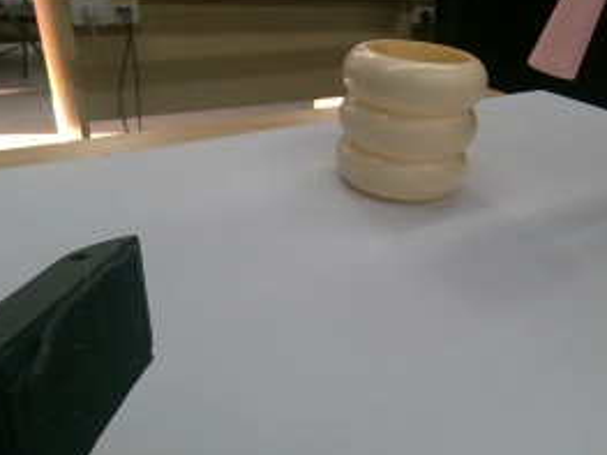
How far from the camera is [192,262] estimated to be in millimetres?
290

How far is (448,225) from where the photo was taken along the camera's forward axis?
1.127 feet

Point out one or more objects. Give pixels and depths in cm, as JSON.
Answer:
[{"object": "cup", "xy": [411, 118], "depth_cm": 33.8}]

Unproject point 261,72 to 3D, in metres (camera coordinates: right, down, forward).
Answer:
(-0.133, -0.512, 1.697)

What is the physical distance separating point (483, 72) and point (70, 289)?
1.098 ft

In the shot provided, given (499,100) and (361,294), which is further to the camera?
(499,100)

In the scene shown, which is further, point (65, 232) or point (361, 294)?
point (65, 232)

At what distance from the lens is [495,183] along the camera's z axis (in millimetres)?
412

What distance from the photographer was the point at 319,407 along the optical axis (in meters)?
0.201

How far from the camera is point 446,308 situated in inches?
10.32

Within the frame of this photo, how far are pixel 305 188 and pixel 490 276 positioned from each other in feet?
0.508

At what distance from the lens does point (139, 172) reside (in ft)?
1.288

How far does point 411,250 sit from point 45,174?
27.0 centimetres

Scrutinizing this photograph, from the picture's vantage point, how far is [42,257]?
286 mm

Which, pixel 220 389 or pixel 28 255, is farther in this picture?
pixel 28 255

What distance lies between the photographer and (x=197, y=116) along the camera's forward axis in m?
1.660

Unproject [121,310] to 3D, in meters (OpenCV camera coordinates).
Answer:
(-0.030, 0.014, 0.084)

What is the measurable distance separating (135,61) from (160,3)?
0.585ft
